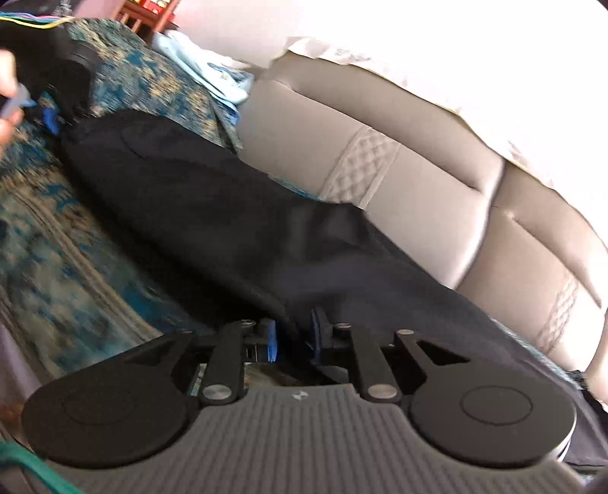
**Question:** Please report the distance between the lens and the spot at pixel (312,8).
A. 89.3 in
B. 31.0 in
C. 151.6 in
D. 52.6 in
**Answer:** B. 31.0 in

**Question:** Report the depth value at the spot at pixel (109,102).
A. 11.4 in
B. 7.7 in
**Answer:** A. 11.4 in

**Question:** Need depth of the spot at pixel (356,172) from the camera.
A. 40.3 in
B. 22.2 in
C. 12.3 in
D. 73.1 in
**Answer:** B. 22.2 in

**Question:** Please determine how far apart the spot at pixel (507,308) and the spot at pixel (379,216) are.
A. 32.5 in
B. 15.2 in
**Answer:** B. 15.2 in

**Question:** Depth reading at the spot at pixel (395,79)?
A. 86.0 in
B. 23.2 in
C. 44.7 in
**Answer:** B. 23.2 in

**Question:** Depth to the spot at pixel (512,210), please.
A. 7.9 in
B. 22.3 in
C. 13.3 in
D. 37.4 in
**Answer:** B. 22.3 in

